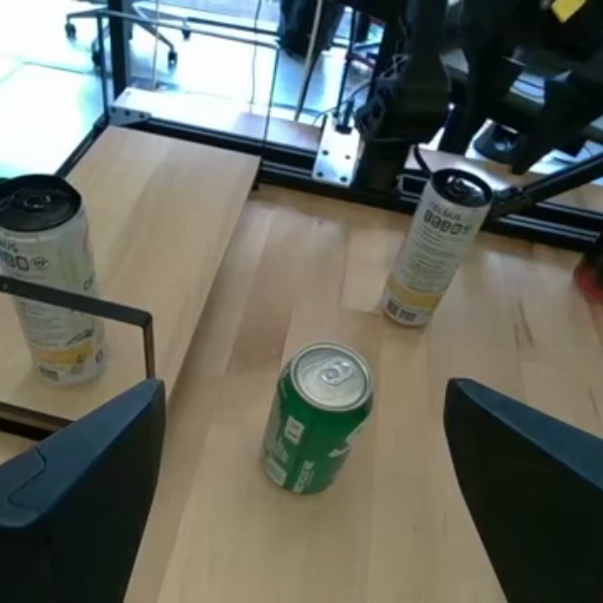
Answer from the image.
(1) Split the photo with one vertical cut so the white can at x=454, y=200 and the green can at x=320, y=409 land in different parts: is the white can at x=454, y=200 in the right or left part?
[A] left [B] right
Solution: B
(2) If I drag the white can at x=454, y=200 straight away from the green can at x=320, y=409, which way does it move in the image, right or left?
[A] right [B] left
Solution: A
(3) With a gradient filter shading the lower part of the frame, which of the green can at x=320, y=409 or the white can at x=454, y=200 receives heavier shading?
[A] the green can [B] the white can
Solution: A
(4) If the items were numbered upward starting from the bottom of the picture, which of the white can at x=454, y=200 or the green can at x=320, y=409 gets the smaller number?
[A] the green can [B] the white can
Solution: A
